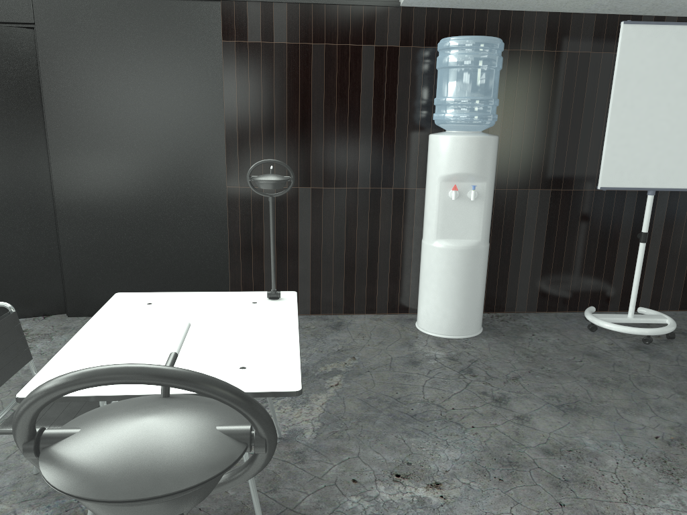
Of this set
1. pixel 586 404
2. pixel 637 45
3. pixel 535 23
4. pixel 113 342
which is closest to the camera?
pixel 113 342

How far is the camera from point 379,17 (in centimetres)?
366

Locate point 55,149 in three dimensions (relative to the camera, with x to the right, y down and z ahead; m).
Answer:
(-1.78, -0.67, 3.67)

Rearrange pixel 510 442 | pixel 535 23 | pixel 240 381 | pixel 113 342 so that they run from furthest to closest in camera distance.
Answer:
pixel 535 23 → pixel 510 442 → pixel 113 342 → pixel 240 381

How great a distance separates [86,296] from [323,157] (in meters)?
1.82

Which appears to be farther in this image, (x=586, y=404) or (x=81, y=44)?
(x=81, y=44)

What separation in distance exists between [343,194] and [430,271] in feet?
2.51

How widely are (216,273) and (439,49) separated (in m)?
1.99

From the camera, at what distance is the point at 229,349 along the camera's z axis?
5.81ft

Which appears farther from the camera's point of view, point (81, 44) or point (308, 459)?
point (81, 44)

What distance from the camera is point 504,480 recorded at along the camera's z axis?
2285 millimetres

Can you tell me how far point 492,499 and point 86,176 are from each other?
3.00m

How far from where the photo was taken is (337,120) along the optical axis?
12.4 feet

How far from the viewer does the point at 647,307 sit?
432 cm

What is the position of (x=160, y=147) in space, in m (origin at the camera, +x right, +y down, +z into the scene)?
(-1.15, -0.69, 3.73)

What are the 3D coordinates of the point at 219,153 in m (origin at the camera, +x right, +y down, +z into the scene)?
(-0.78, -0.66, 3.77)

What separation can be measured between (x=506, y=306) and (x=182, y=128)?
250 cm

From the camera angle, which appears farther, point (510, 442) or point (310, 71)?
point (310, 71)

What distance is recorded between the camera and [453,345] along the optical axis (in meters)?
3.60

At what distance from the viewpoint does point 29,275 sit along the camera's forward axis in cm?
387

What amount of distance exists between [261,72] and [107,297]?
5.87 feet

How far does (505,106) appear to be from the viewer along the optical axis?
384 cm

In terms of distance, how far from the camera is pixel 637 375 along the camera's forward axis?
10.6ft
